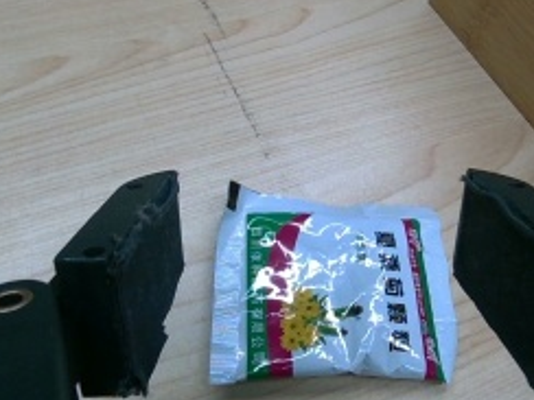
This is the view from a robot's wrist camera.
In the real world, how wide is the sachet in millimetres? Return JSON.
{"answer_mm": 82}
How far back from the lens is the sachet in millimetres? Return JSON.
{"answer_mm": 156}
